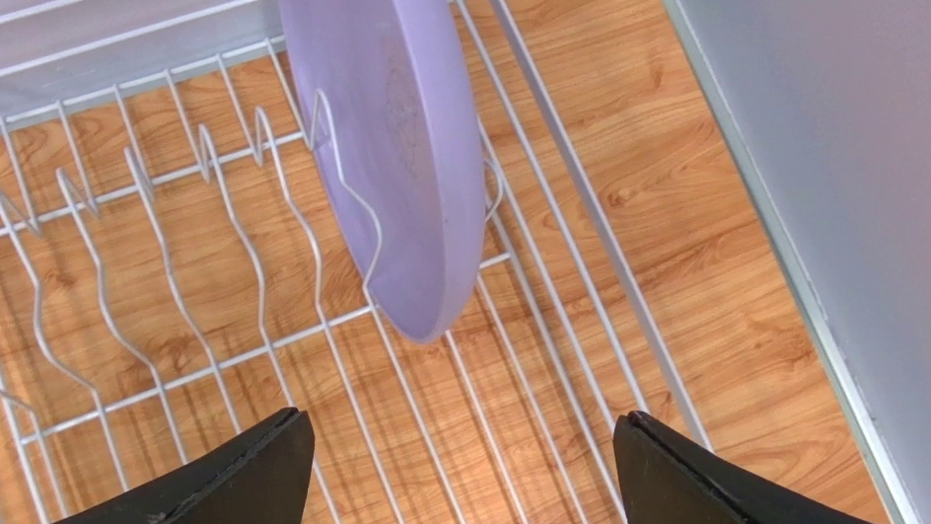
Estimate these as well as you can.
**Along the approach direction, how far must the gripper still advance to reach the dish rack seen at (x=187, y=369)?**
approx. 0.129 m

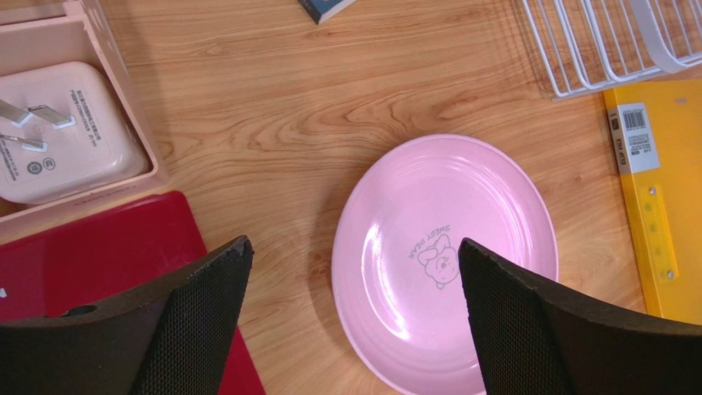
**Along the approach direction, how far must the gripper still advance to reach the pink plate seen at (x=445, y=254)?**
approx. 0.073 m

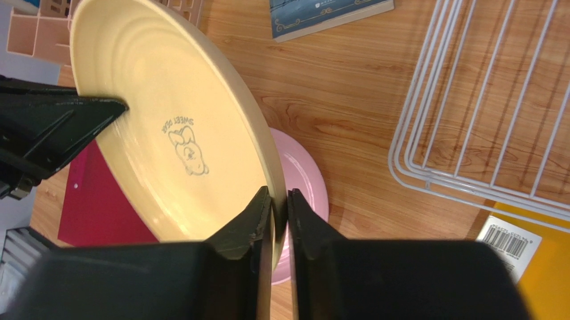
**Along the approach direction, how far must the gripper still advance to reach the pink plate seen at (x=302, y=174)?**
approx. 0.121 m

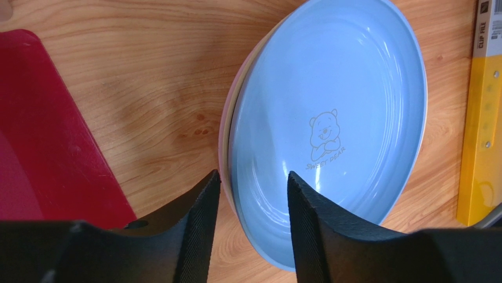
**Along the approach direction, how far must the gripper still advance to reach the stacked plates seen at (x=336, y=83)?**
approx. 0.079 m

